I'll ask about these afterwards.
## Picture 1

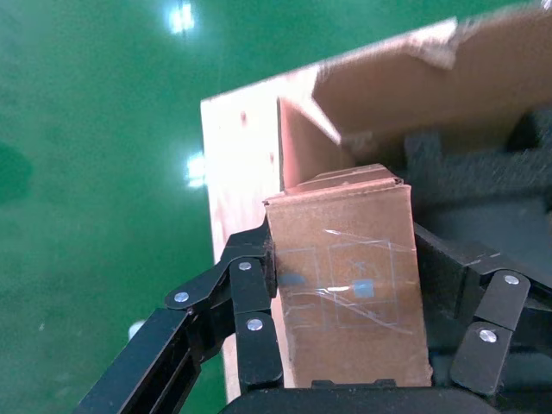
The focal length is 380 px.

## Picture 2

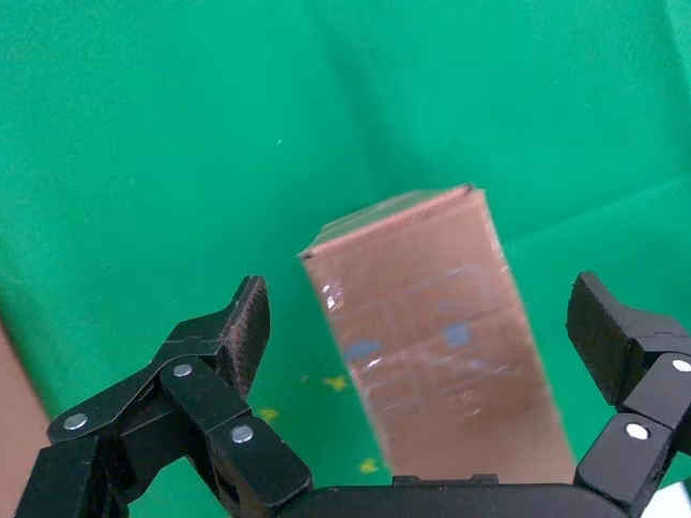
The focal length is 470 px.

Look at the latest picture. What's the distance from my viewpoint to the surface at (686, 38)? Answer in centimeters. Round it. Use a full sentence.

The surface at (686, 38) is at a depth of 39 cm.

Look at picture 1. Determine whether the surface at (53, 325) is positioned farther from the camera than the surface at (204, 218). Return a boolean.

True

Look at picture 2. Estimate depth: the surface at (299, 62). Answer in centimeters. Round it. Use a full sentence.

The range from the camera to the surface at (299, 62) is 38 cm.

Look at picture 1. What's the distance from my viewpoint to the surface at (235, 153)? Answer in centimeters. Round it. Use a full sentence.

The surface at (235, 153) appears at a camera distance of 56 cm.

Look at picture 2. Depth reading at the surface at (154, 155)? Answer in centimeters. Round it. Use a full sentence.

Measured from the camera, the surface at (154, 155) is 38 cm away.

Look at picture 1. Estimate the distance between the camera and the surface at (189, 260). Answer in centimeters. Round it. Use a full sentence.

Seen from the camera, the surface at (189, 260) lies at a depth of 60 cm.

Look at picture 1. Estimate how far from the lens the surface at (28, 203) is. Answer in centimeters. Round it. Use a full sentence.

Relative to the camera, the surface at (28, 203) sits at a depth of 74 cm.

